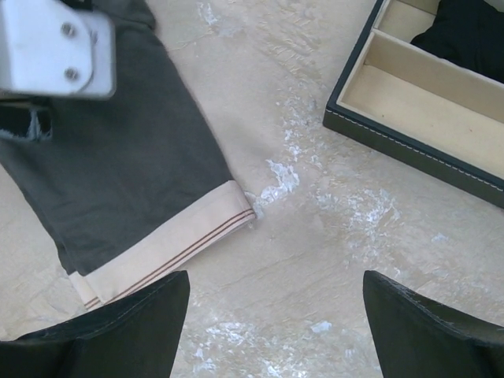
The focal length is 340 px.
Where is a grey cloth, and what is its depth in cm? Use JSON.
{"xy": [128, 163], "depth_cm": 29.4}
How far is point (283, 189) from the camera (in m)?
0.285
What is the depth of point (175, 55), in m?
0.299
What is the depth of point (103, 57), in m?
0.172
